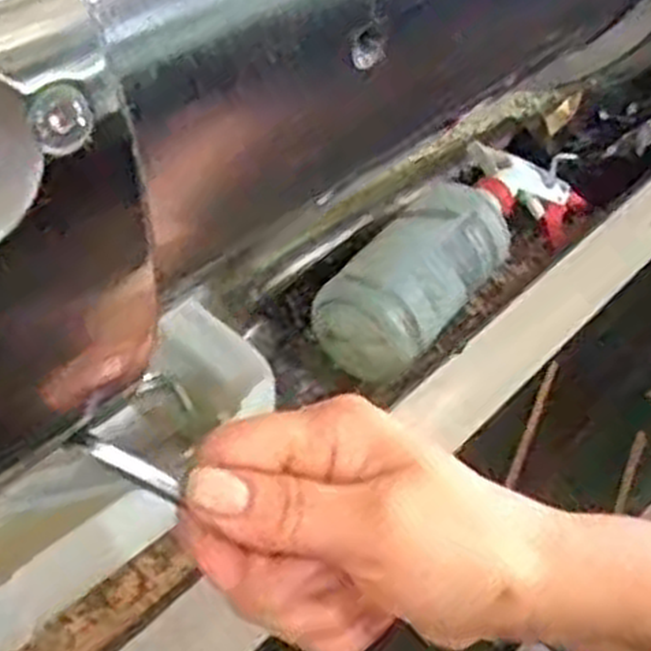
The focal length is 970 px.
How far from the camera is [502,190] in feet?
2.09

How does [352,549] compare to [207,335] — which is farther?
[207,335]

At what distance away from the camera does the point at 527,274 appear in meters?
0.65

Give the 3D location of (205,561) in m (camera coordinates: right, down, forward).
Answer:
(-0.032, 0.065, 0.287)

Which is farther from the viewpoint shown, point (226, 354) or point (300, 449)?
point (226, 354)

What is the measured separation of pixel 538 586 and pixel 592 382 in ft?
2.64

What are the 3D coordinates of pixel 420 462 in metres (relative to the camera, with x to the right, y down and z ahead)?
(0.028, 0.040, 0.289)

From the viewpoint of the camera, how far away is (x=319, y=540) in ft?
0.93

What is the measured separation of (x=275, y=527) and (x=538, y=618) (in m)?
0.09

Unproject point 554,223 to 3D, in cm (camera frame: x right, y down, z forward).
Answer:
(15.9, -7.1, 66.0)

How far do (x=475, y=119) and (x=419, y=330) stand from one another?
0.27 m

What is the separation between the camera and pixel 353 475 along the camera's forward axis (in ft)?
0.95

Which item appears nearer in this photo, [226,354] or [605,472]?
[226,354]

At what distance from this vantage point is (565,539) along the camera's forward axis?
1.014ft

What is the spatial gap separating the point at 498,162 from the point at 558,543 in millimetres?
399

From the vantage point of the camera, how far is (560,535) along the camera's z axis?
309 millimetres

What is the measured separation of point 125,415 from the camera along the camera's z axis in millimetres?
567

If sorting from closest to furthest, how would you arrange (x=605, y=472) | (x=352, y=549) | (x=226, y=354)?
(x=352, y=549), (x=226, y=354), (x=605, y=472)

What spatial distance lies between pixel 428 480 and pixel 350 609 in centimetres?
4.9

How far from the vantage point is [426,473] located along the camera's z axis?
28.5cm

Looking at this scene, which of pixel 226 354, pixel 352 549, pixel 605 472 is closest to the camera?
pixel 352 549

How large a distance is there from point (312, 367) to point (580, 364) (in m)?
0.54

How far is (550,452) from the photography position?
1023 millimetres
